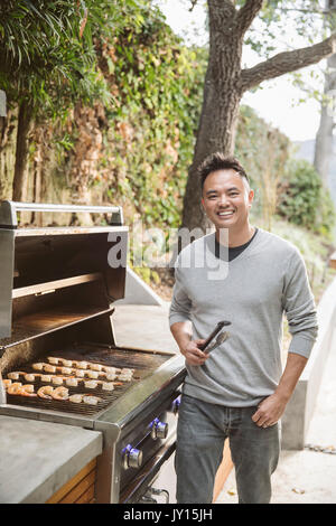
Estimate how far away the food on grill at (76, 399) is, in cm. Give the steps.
Opposite edges: (68, 398), (83, 398)
Actual size ≈ 5.6 cm
Size in pixels = 83 - 68 = 15 px
Focal length ≈ 510 px
Distance from the camera = focal length · actual size / size in pixels = 510 · 5.6 / 15 = 190.4 cm
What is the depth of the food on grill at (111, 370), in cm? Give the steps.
Opposite edges: (103, 369), (118, 371)
Actual size ≈ 6.7 cm
Size in pixels = √((118 - 103)² + (371 - 369)²) = 15 px
Distance from the camera = focal length · actual size / size in pixels = 510 · 6.7 / 15 = 227.8 cm
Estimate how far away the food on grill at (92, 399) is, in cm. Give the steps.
Opposite edges: (82, 398), (100, 402)
Actual size ≈ 6.8 cm
Size in pixels = √((100 - 82)² + (402 - 398)²) = 18 px
Distance from the camera = focal length · actual size / size in pixels = 510 · 6.8 / 18 = 192.7 cm
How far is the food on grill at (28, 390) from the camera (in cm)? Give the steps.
Opposite edges: (18, 392), (36, 392)
Actual size ≈ 6.9 cm
Size in pixels = 36 - 18 = 18 px
Distance from the camera = focal length · actual size / size in pixels = 510 · 6.9 / 18 = 195.5 cm
